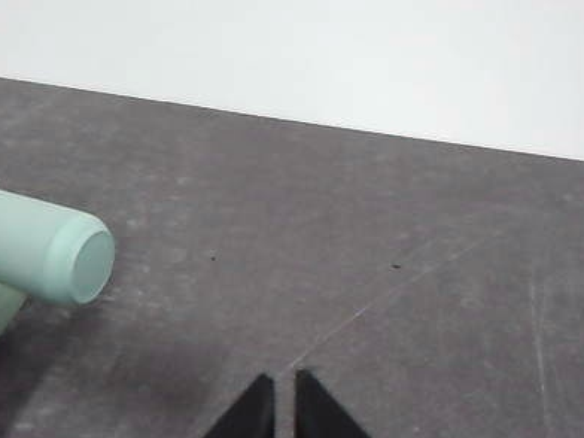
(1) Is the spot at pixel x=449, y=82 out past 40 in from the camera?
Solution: no
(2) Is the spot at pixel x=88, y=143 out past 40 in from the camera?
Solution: no
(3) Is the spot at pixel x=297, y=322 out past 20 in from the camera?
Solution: no
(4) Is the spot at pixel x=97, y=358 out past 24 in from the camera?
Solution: no
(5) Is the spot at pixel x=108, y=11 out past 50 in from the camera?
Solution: no
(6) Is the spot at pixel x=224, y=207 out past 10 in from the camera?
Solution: yes
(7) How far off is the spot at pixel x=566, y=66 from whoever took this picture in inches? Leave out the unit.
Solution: 27.3
